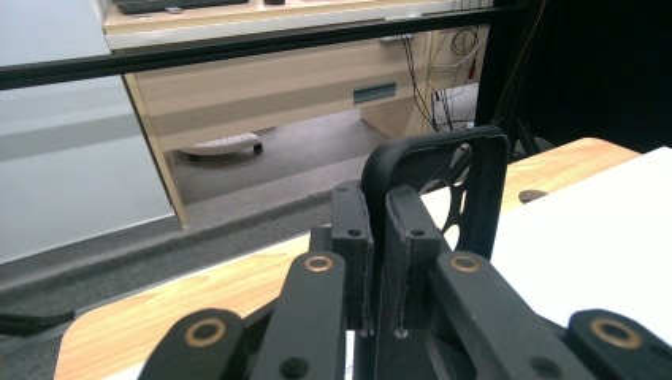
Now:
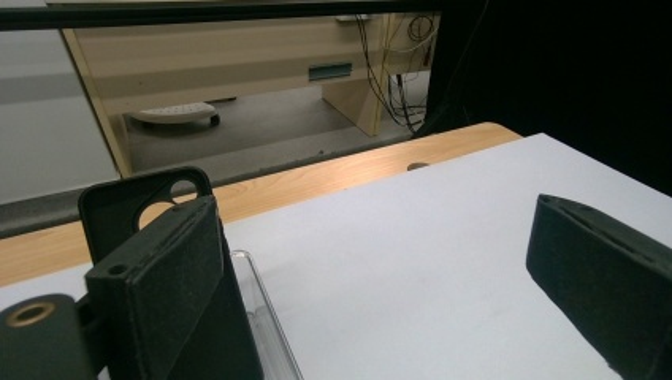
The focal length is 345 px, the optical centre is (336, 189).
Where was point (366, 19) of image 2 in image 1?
[411, 38]
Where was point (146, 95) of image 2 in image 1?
[198, 130]
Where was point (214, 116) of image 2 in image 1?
[257, 144]
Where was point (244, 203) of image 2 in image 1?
hidden
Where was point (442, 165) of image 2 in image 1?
[565, 193]
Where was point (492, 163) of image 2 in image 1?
[622, 187]
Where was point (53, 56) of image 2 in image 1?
[115, 99]
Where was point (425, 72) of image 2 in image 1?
[471, 85]
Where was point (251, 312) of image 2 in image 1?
out of view
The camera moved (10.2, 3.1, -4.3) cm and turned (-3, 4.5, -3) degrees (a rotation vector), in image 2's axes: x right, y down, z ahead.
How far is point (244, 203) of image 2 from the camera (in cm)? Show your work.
Match in image 1: hidden, so can't triangulate
Depth ≈ 44.0 cm
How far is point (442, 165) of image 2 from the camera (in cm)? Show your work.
Match in image 1: (565, 193)
Lens distortion: small
With the camera's turn undone = (565, 193) rotated by (3, -4.5, 3) degrees = (528, 186)
Disparity in x = 528 − 442 = 86 px
Pixels from centre = 528 − 336 = 192 px
Depth = (focal length × move right − pixels from centre × move ahead) ÷ disparity = (345 × 10.2 − 192 × (-4.3)) ÷ 86 = (3519 − (-825.6)) ÷ 86 = 4344.6 ÷ 86 = 50.5 cm
